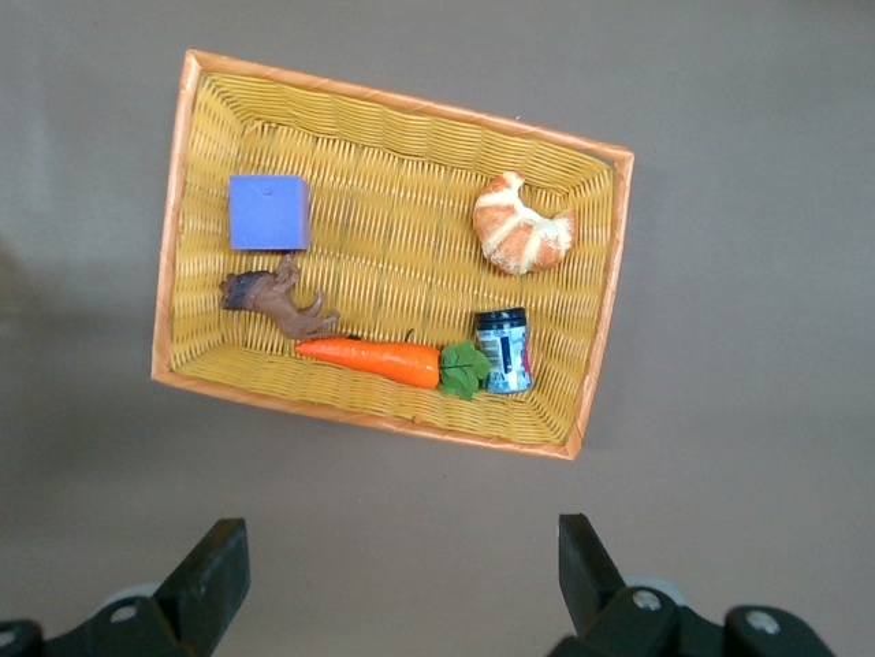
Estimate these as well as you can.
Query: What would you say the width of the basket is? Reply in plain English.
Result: The width of the basket is 39.6 cm.
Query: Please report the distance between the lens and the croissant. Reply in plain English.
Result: Looking through the camera, the croissant is about 48.4 cm away.
